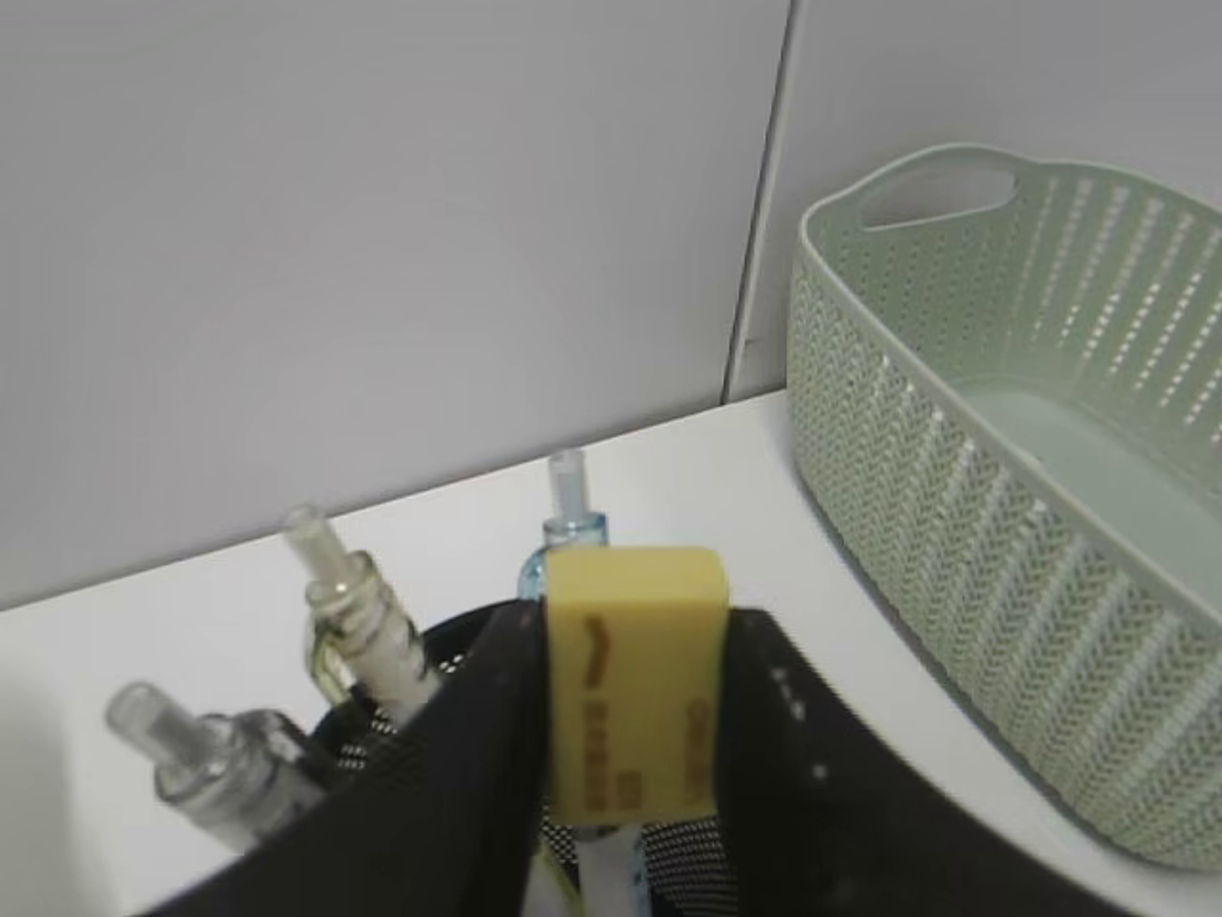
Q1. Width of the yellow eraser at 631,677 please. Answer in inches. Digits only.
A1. 0.8

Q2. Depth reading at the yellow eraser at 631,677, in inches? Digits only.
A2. 4.2

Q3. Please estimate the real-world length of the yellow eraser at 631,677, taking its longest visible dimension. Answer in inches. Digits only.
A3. 1.3

